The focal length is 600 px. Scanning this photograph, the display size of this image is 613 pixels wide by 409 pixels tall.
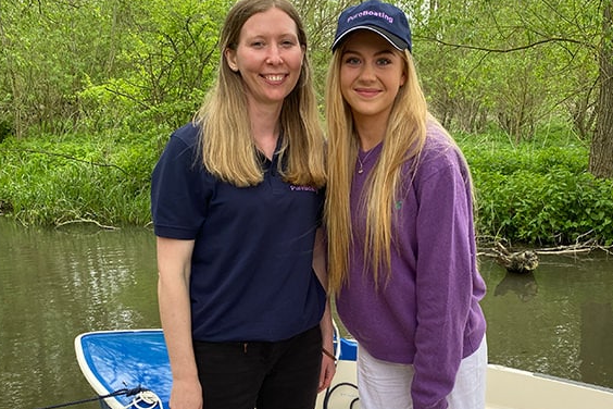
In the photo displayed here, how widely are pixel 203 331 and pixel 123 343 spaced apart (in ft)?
6.51

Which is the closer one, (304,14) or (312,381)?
(312,381)

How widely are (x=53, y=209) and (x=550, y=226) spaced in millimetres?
7910

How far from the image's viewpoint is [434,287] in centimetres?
140

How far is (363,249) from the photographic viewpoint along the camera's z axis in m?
1.51

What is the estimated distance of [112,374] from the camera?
3.06 meters

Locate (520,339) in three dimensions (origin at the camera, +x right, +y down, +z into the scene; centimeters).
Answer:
(182, 115, 507)

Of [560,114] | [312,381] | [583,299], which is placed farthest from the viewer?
[560,114]

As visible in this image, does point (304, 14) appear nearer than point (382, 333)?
No

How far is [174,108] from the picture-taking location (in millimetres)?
9397

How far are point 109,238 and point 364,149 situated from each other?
8377 millimetres

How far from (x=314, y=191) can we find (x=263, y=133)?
225mm

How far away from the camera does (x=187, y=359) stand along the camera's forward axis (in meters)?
1.61

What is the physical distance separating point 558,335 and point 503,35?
4962 millimetres

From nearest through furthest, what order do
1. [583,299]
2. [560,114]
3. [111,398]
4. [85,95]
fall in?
[111,398], [583,299], [85,95], [560,114]

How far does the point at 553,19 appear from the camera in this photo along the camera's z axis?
8219 millimetres

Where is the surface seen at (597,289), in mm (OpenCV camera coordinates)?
(3016, 885, 6137)

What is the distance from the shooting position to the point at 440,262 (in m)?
1.39

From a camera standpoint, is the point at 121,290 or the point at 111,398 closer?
the point at 111,398

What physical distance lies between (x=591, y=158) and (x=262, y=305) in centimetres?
779

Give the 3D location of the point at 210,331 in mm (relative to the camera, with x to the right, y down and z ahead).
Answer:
(-258, 340, 1626)

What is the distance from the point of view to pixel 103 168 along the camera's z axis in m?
10.9

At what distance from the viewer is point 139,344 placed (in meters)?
3.45
